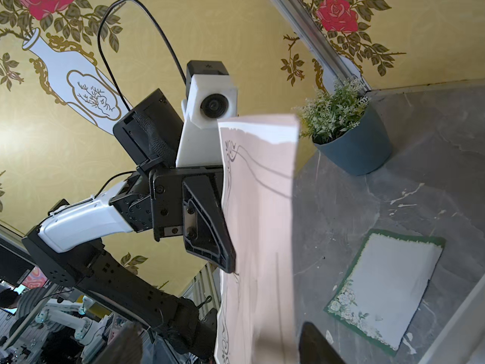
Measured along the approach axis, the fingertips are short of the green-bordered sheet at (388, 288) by twenty-two centimetres.
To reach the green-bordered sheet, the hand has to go right.
